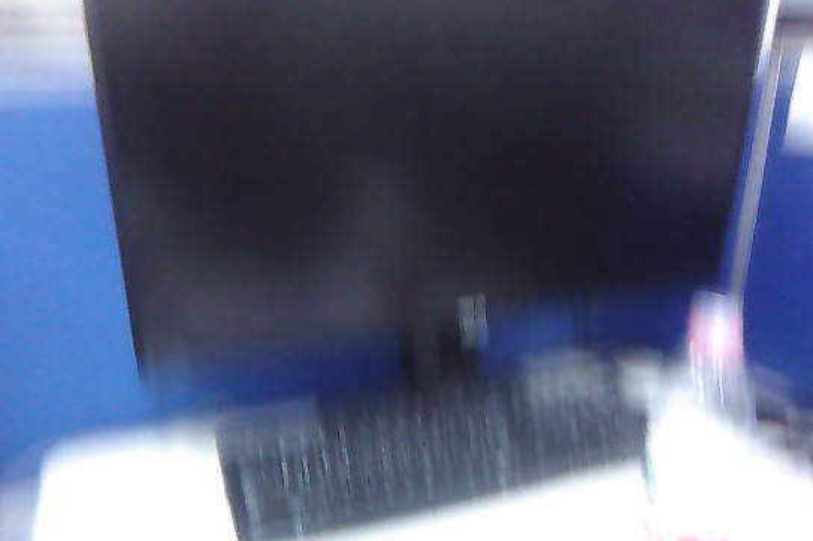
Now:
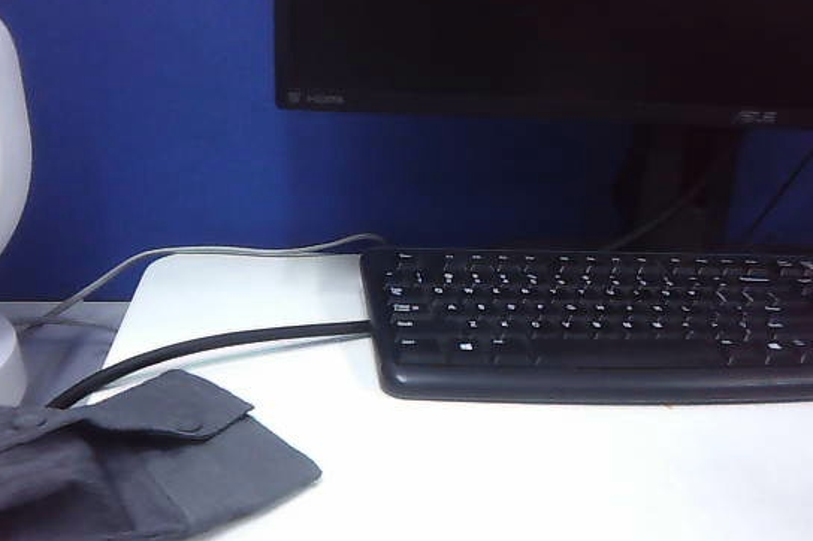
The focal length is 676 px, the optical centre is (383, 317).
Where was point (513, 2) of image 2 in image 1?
[299, 278]
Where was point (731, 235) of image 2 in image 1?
[498, 364]
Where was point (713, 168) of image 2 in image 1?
[461, 344]
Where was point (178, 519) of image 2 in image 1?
out of view
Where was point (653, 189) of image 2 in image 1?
[424, 361]
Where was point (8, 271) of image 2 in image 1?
out of view
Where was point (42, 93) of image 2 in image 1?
out of view
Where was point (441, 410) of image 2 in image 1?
out of view
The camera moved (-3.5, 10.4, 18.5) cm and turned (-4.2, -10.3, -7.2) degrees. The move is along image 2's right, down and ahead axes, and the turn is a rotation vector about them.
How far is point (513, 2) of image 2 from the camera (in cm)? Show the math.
Same point in image 1: (299, 278)
Lens distortion: small
With the camera's turn undone = (299, 278) rotated by (4.2, 10.3, 7.2) degrees = (429, 226)
Shift in y = 226 − 2 = 224 px
Pixels from centre = 226 − 317 = -91 px
Depth = (focal length × move down − pixels from centre × move ahead) / shift = (676 × 10.4 − (-91) × 18.5) / 224 = (7030.4 − (-1683.5)) / 224 = 8713.9 / 224 = 38.9 cm
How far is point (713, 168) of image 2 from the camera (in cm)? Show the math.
Same point in image 1: (461, 344)
Lens distortion: small
With the camera's turn undone = (461, 344) rotated by (4.2, 10.3, 7.2) degrees = (587, 312)
Shift in y = 312 − 168 = 144 px
Pixels from centre = 312 − 317 = -5 px
Depth = (focal length × move down − pixels from centre × move ahead) / shift = (676 × 10.4 − (-5) × 18.5) / 144 = (7030.4 − (-92.5)) / 144 = 7122.9 / 144 = 49.5 cm
